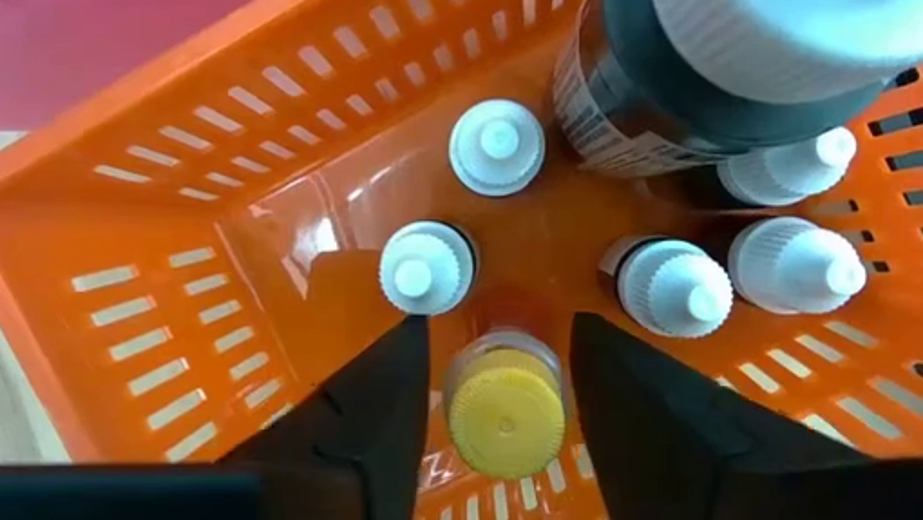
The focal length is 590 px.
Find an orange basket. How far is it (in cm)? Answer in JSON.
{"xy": [152, 194], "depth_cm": 12.1}
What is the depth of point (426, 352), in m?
0.09
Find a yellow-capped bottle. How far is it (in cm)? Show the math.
Position in the image: (504, 421)
Edge pixels: (444, 405), (563, 405)
Apparent size = 563 - 444 = 119 px
Physical size ≈ 1.6 cm
Distance from the camera = focal length × physical size / apparent size = 590 × 1.6 / 119 = 7.9 cm
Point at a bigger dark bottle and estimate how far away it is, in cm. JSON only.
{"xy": [732, 31], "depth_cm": 5.1}
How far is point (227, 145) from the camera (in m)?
0.12
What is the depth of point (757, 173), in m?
0.10
